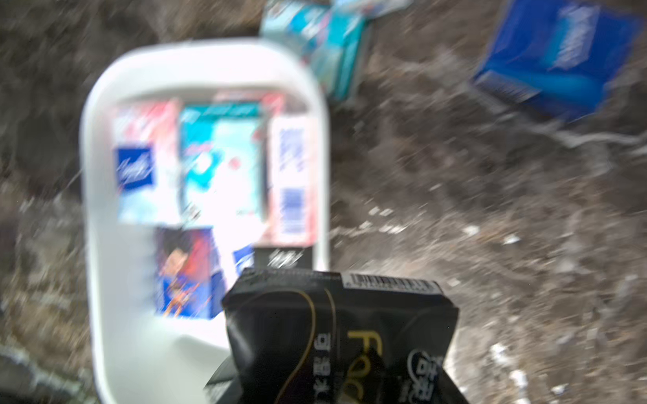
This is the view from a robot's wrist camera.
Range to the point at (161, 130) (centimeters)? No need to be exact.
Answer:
17 cm.
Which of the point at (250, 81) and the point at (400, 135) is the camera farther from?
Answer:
The point at (400, 135).
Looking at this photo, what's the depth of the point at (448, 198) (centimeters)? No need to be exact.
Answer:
20 cm.
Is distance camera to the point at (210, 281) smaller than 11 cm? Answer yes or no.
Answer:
No.
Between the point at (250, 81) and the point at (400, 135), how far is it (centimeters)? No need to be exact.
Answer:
11 cm.
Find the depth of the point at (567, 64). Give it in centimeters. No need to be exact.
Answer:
16 cm.
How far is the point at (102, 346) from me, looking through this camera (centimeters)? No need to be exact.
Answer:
19 cm.
